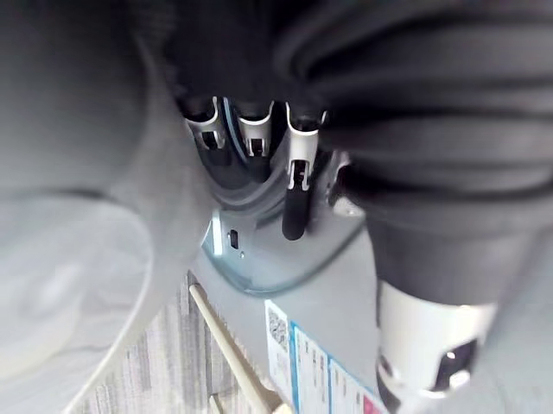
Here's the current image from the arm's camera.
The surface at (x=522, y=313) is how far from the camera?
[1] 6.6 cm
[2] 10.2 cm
1

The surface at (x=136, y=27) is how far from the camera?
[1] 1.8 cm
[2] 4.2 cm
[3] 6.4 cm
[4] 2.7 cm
3

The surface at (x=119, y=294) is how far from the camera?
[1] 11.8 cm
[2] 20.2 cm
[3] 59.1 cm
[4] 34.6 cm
1

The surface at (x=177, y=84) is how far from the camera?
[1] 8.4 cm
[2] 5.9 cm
1

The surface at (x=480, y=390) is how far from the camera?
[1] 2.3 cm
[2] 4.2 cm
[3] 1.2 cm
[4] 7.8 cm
4

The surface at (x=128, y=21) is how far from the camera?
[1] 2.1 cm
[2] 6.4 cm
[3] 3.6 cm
2

